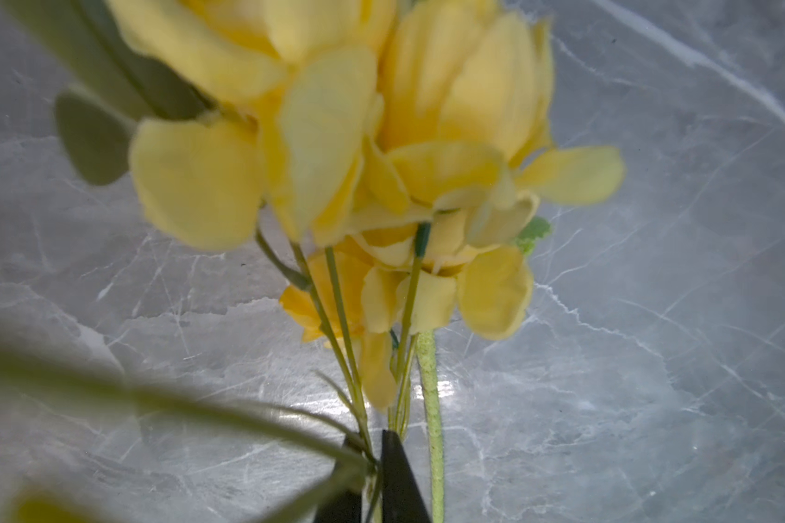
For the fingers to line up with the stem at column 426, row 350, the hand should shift 0.026 meters right.
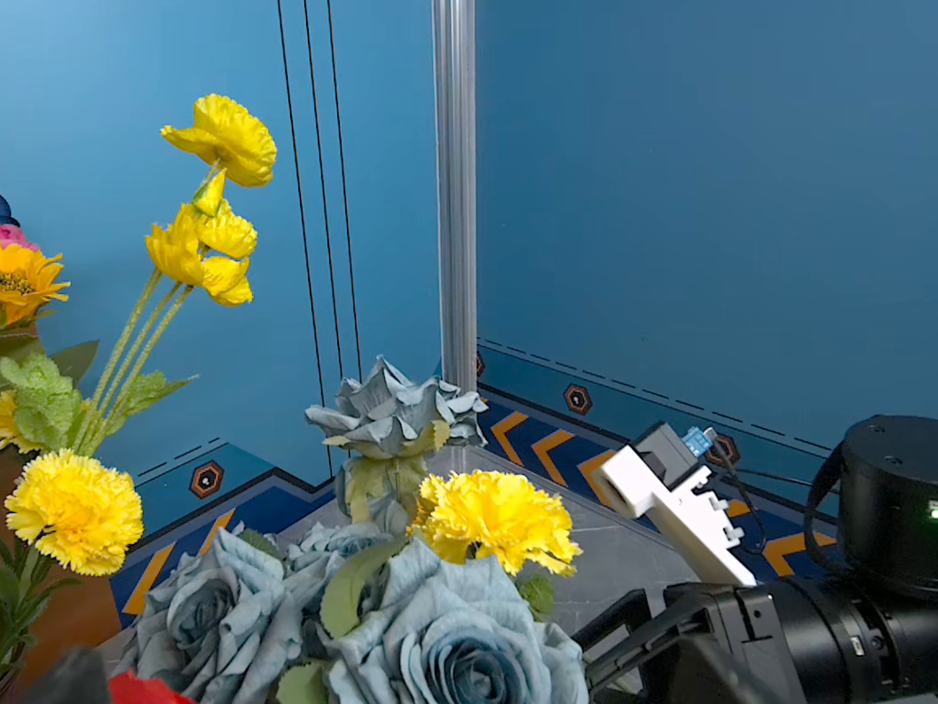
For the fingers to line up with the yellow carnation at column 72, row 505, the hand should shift 0.171 meters left.
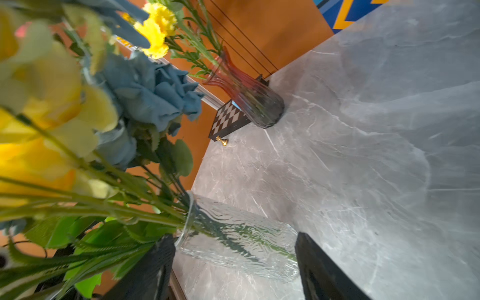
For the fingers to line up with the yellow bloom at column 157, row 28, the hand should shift 0.113 meters left.
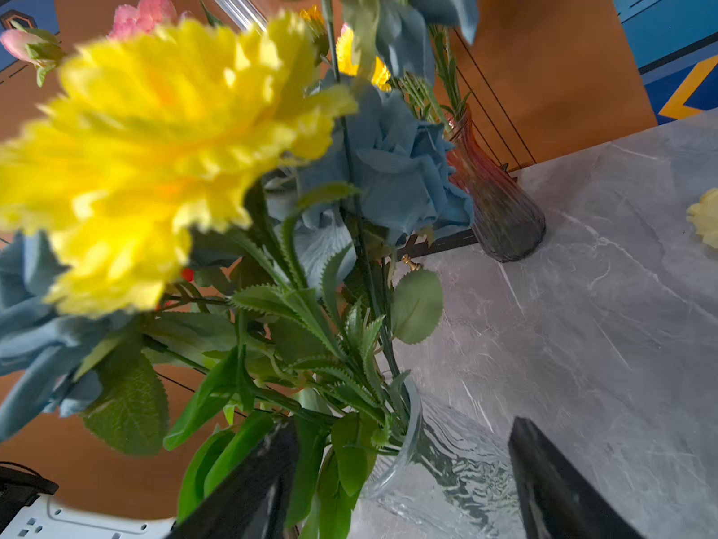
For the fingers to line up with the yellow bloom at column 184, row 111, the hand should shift 0.045 meters left.
